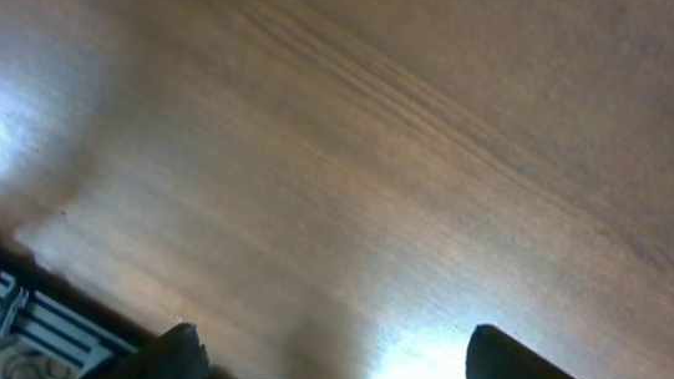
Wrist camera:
(1) What is the distance between the camera and pixel <126, 372>?
Solution: Approx. 7cm.
(2) i need the depth for pixel <385, 52>
Solution: Approx. 36cm.
(3) Find the distance between pixel <123, 152> and the camera.
Solution: Approx. 39cm.
(4) distance camera pixel <28, 0>
Solution: Approx. 37cm.
